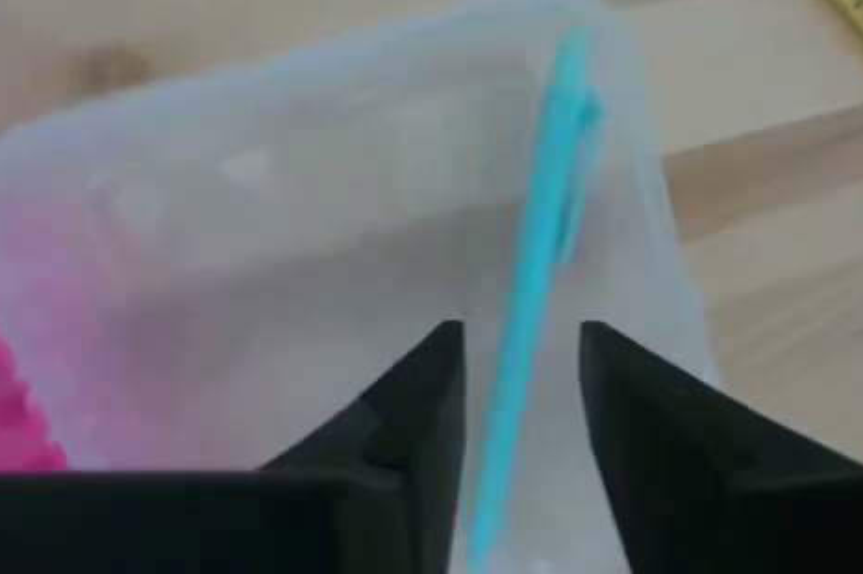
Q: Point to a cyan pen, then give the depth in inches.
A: (545, 202), 6.3 inches
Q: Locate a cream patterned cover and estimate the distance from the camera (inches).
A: I can't spot any cream patterned cover.
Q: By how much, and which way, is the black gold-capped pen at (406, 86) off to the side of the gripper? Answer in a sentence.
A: I can't tell, because I don't see any black gold-capped pen.
